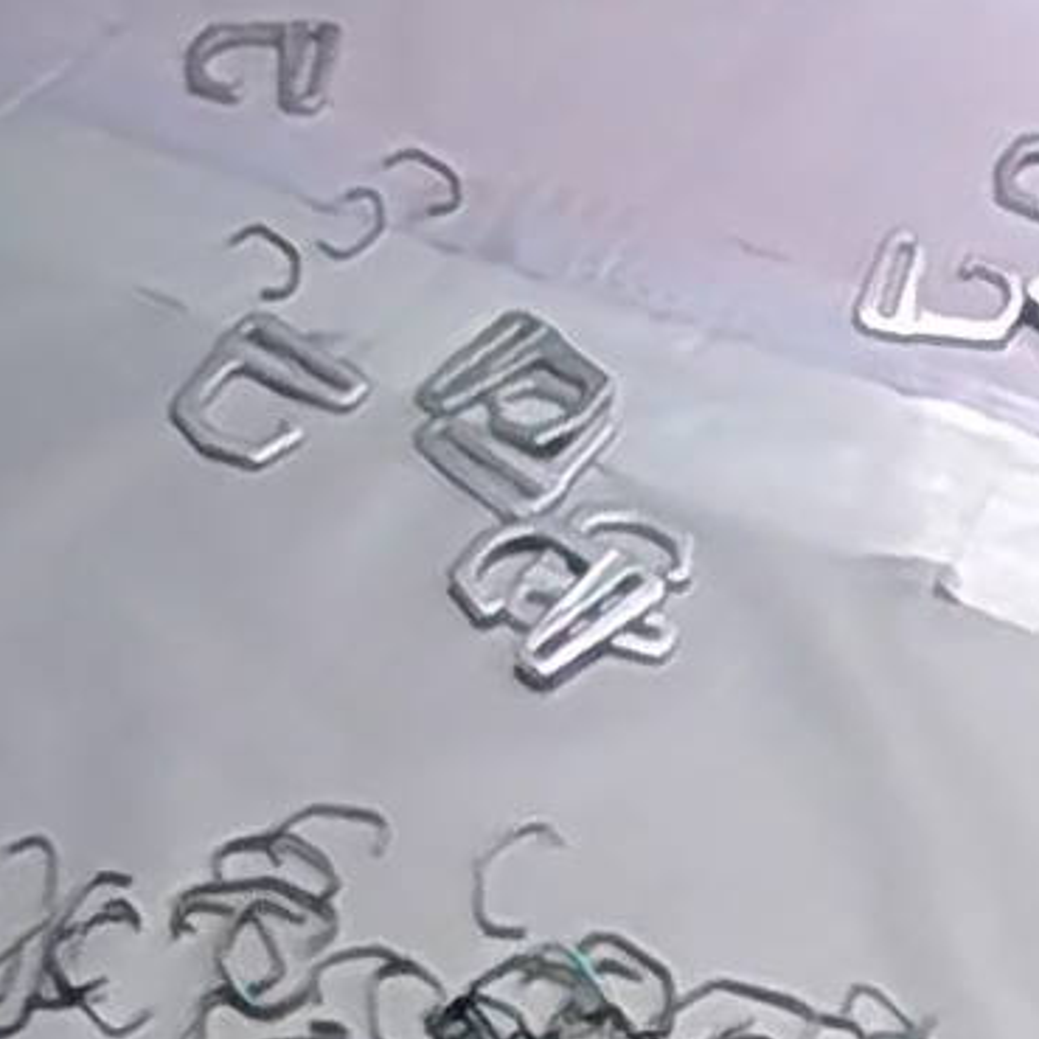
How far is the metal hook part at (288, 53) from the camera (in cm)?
77.3
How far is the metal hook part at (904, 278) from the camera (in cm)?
70.0
